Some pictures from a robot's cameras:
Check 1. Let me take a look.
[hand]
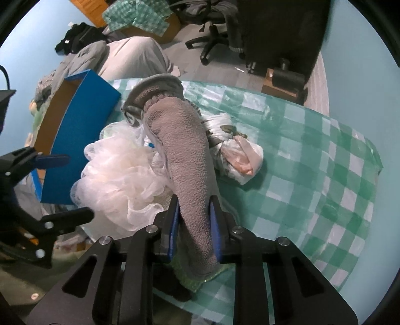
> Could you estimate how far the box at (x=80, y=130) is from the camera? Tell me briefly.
Roughly 26.1cm.
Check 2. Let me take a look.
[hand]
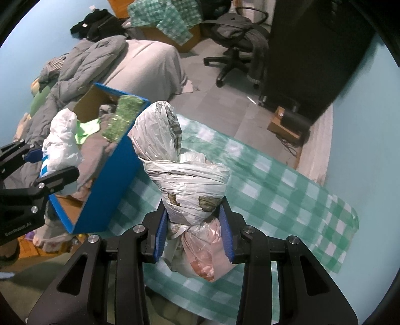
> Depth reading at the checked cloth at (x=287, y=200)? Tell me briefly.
About 27.2cm from the camera.
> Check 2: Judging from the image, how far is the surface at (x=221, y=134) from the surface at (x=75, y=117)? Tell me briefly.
Estimated: 28.0cm.
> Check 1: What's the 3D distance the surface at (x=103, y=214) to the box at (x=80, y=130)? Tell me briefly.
Roughly 23.5cm in a straight line.
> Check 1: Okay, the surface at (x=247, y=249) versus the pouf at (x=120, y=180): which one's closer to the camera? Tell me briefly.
Closer: the surface at (x=247, y=249)
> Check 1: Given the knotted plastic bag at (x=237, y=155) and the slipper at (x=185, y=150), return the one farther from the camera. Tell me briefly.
The knotted plastic bag lies farther out.
